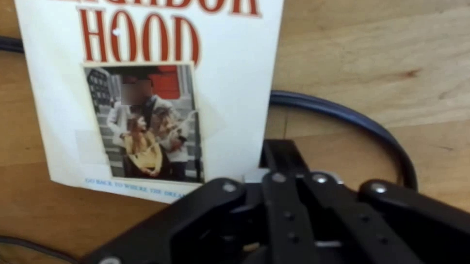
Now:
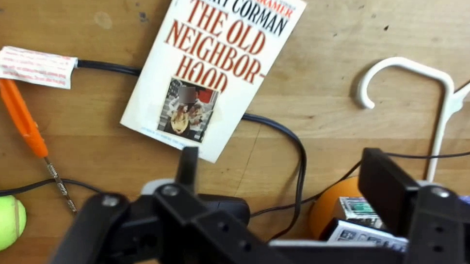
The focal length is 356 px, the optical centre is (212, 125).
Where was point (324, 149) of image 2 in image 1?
[460, 149]
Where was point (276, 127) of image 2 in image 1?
[325, 112]
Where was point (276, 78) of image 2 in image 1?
out of view
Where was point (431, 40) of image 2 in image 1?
out of view
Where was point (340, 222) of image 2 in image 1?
out of view
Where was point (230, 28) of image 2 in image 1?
out of view
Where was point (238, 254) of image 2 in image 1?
on the gripper
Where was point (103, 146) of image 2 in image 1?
[20, 182]
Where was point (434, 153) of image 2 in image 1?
out of view
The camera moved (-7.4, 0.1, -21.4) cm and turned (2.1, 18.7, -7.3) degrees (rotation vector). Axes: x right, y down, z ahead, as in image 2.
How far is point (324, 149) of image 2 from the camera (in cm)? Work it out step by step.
Match in image 1: (460, 149)
Lens distortion: small
Corrected for the turn = (460, 149) rotated by (-2.1, -18.7, 7.3) degrees = (311, 178)
Disparity in y = 178 - 149 = 29 px
Pixels from centre = 178 - 125 = 53 px
Depth = (focal length * move down - pixels from centre * move ahead) / disparity = (356 * 0.1 - 53 * (-21.4)) / 29 = (35.6 - (-1134.2)) / 29 = 1169.8 / 29 = 40.3 cm
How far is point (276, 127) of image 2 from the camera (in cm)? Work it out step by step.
Match in image 1: (325, 112)
Lens distortion: small
Corrected for the turn = (325, 112) rotated by (-2.1, -18.7, 7.3) degrees = (205, 132)
Disparity in x = 205 - 276 = -71 px
Pixels from centre = 205 - 212 = -7 px
Depth = (focal length * move right - pixels from centre * move ahead) / disparity = (356 * (-7.4) - (-7) * (-21.4)) / (-71) = (-2634.4 - 149.8) / (-71) = -2784.2 / (-71) = 39.2 cm
